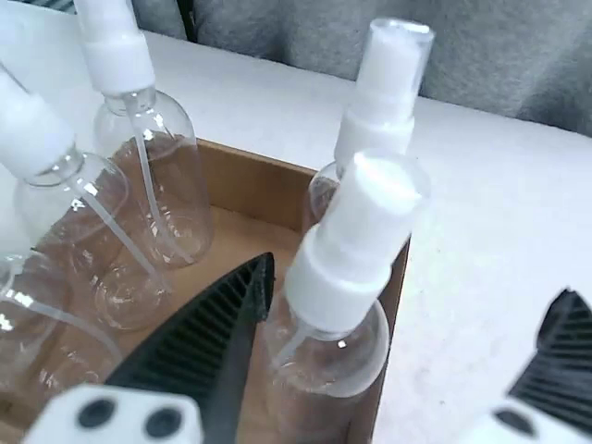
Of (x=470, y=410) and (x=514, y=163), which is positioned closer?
(x=470, y=410)

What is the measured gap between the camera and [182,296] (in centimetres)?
23.1

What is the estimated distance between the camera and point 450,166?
30.4 cm

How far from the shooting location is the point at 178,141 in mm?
192

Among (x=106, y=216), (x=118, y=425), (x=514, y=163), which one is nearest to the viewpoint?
(x=118, y=425)

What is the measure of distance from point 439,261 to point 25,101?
219 mm

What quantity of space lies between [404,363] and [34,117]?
19.2 centimetres

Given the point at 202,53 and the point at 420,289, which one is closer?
the point at 420,289

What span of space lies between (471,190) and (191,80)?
24.1 cm

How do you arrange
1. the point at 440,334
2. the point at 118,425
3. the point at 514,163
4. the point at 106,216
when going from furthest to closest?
the point at 514,163, the point at 440,334, the point at 106,216, the point at 118,425

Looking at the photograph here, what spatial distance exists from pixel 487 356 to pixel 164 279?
0.588ft

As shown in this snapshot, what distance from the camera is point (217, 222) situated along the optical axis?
258mm

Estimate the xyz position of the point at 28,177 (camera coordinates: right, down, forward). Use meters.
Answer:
(-0.092, -0.015, 0.138)

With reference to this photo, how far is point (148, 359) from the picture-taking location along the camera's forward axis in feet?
0.287

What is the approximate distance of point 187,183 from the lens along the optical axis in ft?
0.702

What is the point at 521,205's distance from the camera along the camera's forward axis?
286 mm

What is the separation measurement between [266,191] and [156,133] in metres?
0.073

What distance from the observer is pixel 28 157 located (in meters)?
0.134

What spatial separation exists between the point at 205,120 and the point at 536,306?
0.257 meters

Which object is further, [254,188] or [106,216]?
[254,188]

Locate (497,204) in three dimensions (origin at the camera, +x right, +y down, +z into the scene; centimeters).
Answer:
(13.0, -1.2, 28.5)

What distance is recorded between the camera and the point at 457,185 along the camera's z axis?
0.963 ft

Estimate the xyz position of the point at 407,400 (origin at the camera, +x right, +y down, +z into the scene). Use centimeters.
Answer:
(5.0, 8.7, 20.5)
